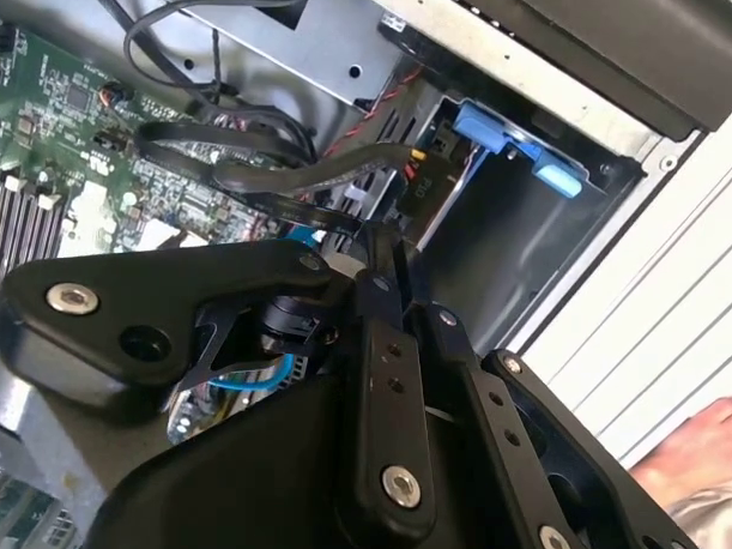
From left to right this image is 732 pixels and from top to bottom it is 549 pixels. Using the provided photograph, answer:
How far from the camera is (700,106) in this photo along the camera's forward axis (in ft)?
0.441

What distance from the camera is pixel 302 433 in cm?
7.6

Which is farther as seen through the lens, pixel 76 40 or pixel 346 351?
pixel 76 40

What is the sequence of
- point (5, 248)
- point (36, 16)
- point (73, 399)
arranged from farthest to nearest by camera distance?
1. point (5, 248)
2. point (36, 16)
3. point (73, 399)

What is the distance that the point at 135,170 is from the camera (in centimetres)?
30.2

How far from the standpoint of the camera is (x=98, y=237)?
12.69 inches

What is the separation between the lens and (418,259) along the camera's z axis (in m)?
0.150

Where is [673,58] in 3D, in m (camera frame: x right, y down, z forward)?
(0.086, -0.060, 0.130)

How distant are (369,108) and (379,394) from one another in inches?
6.22

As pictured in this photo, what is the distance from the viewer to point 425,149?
0.520ft

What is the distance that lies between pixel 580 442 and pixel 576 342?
302mm

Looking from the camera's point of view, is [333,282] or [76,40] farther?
[76,40]

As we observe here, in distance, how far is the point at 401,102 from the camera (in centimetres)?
20.2

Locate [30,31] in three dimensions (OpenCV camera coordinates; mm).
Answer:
(-194, -141, 273)

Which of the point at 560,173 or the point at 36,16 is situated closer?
the point at 560,173

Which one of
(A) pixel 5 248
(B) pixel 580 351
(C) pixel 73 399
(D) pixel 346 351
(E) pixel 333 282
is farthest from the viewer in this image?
(B) pixel 580 351

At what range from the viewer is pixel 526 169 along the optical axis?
235mm

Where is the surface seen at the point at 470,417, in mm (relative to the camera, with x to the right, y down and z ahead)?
(20, 27, 89)

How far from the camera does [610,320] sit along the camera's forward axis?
364mm

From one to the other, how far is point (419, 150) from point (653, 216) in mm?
247

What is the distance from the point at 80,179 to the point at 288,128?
0.460 feet

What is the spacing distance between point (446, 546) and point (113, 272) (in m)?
0.068

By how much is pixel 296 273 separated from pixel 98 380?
0.165ft
